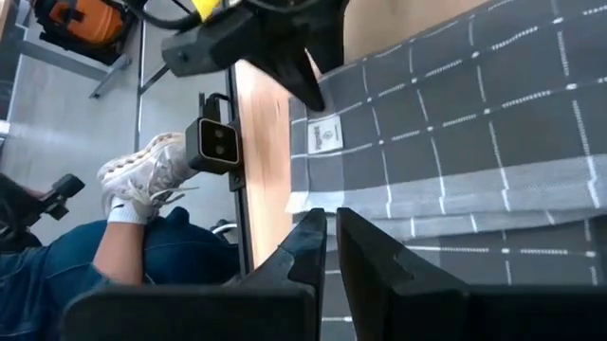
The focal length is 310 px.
What's the move from fingertips to the cloth at (469, 108), per gripper axis? 3.6 inches to the right, 1.0 inches up, 3.7 inches forward.
